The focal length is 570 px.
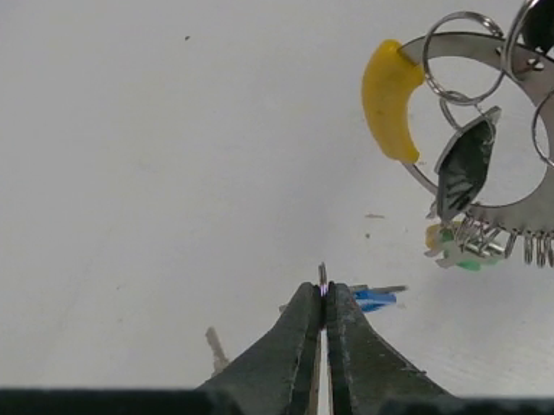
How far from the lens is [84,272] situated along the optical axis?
49.2 cm

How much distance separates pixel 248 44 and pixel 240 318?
0.251 meters

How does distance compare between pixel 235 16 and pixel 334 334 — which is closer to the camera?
pixel 334 334

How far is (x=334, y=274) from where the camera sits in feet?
1.420

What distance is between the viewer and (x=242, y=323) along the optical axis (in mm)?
440

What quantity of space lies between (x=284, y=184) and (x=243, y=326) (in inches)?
4.69

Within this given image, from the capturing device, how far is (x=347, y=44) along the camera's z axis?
499 millimetres

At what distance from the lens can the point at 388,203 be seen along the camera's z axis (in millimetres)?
441

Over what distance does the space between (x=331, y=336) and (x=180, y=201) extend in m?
0.399

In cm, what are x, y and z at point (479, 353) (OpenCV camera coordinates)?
(14.3, 10.3, 38.5)

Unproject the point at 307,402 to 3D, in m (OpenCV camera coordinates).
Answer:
(0.004, 0.025, 0.073)

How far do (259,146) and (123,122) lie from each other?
136 millimetres

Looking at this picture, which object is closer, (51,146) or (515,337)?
(515,337)

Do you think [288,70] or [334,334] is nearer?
[334,334]

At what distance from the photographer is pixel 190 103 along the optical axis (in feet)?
1.711

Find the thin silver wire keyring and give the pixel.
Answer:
(460,16)

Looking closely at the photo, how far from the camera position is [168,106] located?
527mm

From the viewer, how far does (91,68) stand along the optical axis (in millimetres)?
566
